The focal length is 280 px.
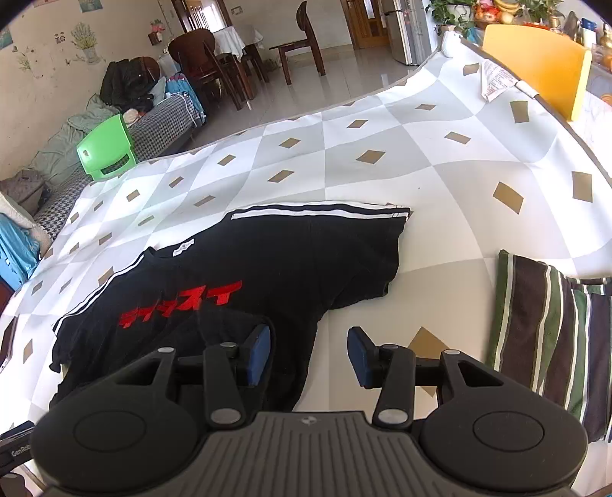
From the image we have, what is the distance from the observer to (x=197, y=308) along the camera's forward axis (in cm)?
30.5

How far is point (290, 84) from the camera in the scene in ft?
7.549

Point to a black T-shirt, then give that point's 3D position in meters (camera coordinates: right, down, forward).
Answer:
(267, 267), at (-0.044, 0.003, 0.319)

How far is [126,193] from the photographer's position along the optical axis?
75.0 centimetres

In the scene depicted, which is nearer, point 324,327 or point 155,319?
point 324,327

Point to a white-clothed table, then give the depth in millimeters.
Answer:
(233, 38), 1748 millimeters

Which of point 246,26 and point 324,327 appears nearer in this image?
point 324,327

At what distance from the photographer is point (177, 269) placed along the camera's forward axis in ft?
1.217

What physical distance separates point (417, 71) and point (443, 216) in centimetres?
59.7

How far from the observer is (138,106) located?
1.430m

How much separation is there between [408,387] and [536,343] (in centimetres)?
23.0

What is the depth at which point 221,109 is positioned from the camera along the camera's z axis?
2214 mm

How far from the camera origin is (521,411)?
0.156 ft

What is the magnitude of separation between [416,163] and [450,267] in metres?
0.212

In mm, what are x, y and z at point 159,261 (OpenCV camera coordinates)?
(-228, -7, 398)

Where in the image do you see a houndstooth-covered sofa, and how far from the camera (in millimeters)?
(160, 121), 1380 millimeters

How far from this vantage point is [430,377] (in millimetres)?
84

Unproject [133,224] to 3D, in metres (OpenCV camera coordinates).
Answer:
(-0.420, -0.098, 0.592)

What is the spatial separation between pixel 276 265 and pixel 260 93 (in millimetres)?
2642

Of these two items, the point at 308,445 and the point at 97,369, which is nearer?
the point at 308,445
